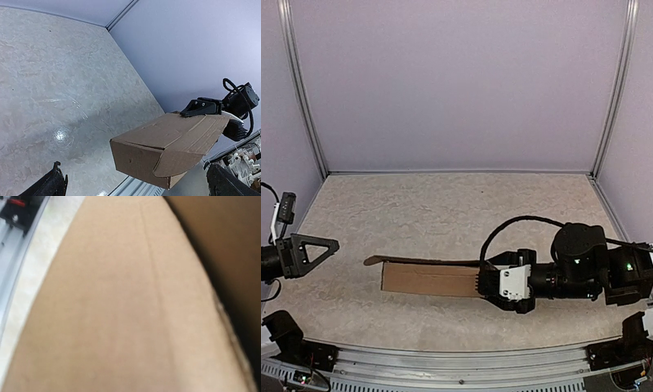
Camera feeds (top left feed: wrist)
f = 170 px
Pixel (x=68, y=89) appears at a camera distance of 49.1 centimeters.
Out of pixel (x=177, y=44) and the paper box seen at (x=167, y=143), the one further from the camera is pixel (x=177, y=44).
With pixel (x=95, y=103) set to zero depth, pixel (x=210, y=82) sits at 25.5 centimeters.
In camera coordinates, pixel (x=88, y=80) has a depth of 58.5 centimeters.
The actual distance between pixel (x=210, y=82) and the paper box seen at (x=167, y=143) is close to 70.6 centimeters.
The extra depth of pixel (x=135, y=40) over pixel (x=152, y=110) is 18.5 centimeters.
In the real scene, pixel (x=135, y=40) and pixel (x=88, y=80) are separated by 51.9 centimeters, point to point.
